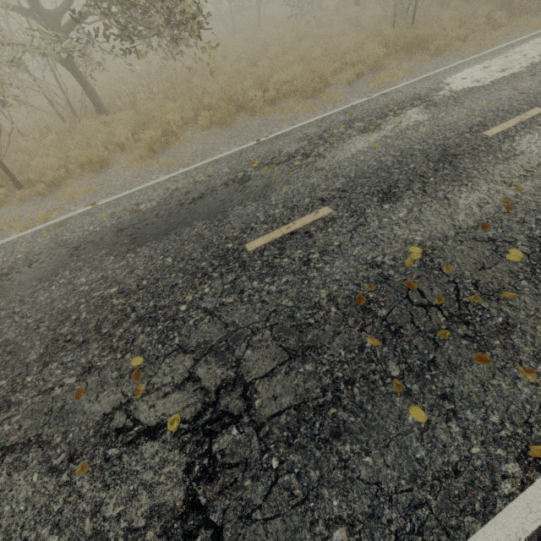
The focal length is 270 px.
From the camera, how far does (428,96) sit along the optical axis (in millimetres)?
6730

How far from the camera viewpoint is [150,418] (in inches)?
106

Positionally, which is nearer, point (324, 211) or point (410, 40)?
point (324, 211)

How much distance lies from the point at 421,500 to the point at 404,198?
12.2 feet

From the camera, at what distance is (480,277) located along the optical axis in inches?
123

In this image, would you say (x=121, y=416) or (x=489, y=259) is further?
(x=489, y=259)

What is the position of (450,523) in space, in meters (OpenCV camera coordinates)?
(1.29, 1.82, 1.94)

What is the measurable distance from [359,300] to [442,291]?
935 millimetres

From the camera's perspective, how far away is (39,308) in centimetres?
398

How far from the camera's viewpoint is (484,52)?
8391 mm

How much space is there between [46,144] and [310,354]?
463 inches

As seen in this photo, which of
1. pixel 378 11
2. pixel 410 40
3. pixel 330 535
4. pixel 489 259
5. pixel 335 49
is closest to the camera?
pixel 330 535

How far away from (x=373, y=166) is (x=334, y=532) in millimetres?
5084

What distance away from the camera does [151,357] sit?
3117 mm

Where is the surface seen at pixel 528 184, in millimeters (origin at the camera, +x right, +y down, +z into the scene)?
(3800, -1263, 3980)

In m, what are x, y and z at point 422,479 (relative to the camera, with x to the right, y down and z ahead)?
(1.18, 1.63, 2.11)

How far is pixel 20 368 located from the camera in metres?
3.32

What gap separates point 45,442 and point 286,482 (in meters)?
2.42

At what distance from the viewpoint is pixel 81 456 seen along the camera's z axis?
8.41 ft

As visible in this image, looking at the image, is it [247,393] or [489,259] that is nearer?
[247,393]

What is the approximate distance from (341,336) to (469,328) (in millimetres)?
1288

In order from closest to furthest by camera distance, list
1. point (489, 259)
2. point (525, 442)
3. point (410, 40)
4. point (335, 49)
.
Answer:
1. point (525, 442)
2. point (489, 259)
3. point (410, 40)
4. point (335, 49)

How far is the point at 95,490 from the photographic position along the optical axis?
237cm
